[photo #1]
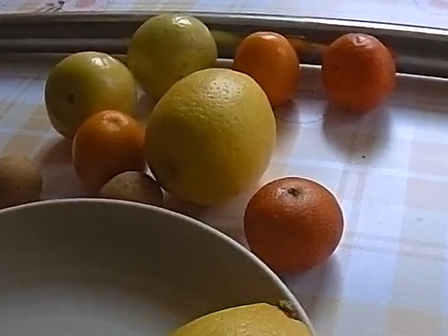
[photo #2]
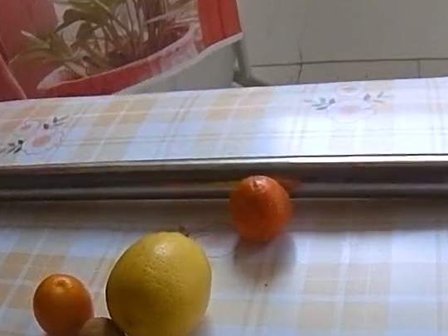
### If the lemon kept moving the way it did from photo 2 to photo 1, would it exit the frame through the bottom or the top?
the top

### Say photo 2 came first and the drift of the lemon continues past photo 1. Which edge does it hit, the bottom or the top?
the top

